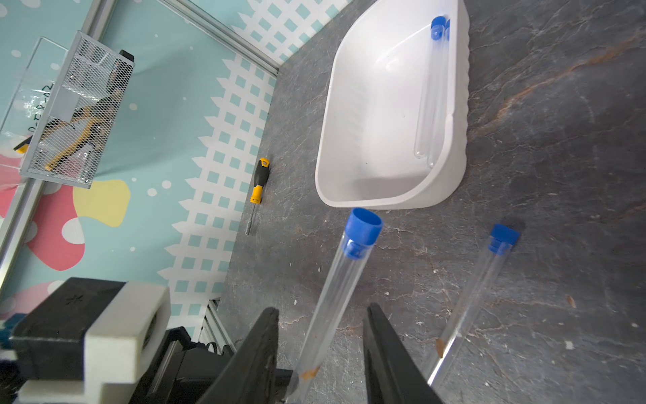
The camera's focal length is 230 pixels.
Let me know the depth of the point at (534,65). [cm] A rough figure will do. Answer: around 19 cm
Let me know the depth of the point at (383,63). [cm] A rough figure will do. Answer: around 34 cm
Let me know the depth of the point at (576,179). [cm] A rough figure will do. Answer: around 16 cm
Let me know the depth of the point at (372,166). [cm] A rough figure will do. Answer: around 31 cm
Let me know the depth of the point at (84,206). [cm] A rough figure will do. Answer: around 52 cm
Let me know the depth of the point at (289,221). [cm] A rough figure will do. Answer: around 44 cm
